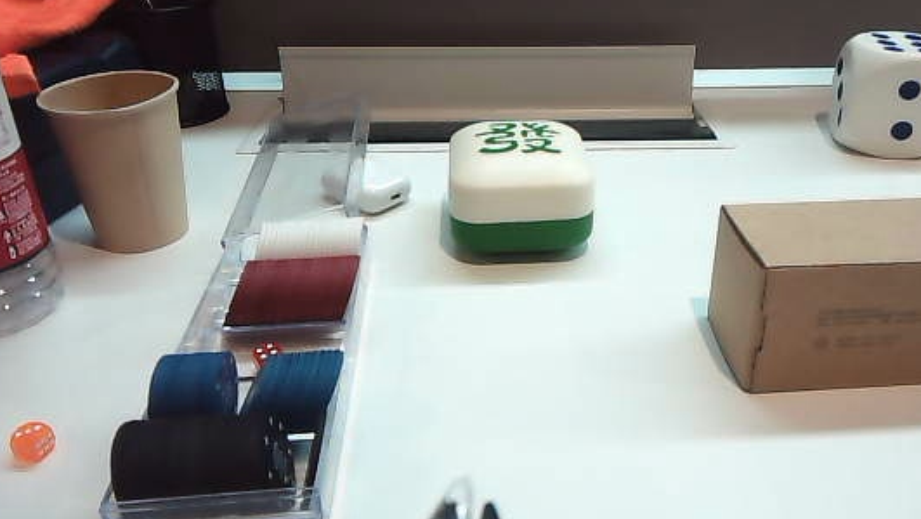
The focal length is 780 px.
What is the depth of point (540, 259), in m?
0.47
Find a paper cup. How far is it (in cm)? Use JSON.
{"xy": [113, 120], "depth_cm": 43.0}
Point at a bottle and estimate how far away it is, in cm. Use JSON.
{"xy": [16, 278], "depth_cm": 39.4}
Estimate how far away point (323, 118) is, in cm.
66.5
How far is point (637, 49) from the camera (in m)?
0.70
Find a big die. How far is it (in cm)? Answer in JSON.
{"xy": [899, 82], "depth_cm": 58.7}
